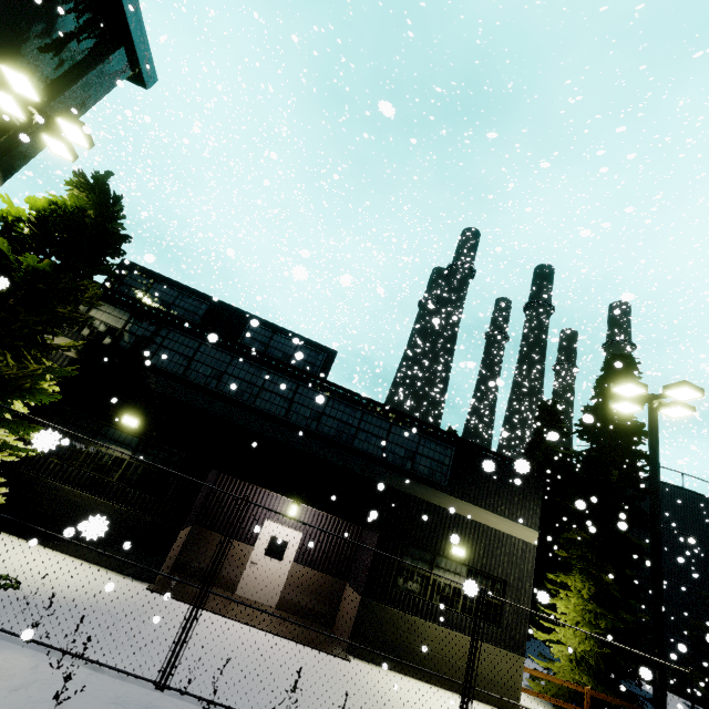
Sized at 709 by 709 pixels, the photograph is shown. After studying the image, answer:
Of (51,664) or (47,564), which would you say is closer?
(51,664)

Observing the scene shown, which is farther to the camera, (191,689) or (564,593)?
(564,593)

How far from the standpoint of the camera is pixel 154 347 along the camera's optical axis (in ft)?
41.5

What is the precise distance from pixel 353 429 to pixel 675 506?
85.1 ft

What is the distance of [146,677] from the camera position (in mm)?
5973

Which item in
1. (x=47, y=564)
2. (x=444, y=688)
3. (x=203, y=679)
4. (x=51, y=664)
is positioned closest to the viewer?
(x=51, y=664)

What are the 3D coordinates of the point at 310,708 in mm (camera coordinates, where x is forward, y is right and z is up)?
(6992, -863, -6981)

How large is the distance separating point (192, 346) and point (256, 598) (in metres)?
9.19

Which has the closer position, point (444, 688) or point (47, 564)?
point (47, 564)

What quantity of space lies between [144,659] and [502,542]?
37.5ft

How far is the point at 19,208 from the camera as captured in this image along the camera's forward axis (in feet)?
28.8

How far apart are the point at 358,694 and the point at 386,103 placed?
11.5 meters

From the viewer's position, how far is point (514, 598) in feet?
40.8

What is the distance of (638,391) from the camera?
1098cm

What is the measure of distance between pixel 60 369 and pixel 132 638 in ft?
20.8

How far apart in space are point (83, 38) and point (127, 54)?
144cm

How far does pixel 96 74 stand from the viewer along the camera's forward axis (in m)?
12.1

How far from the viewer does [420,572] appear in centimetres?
1214

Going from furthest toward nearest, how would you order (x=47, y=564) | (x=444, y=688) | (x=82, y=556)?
(x=444, y=688), (x=82, y=556), (x=47, y=564)

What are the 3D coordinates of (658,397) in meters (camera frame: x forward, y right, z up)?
(10.97, 9.41, -1.32)

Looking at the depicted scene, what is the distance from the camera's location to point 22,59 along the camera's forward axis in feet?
33.6

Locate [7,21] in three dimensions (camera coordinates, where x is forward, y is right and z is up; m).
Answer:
(9.52, -9.32, 8.94)

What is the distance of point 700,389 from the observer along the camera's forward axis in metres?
10.1
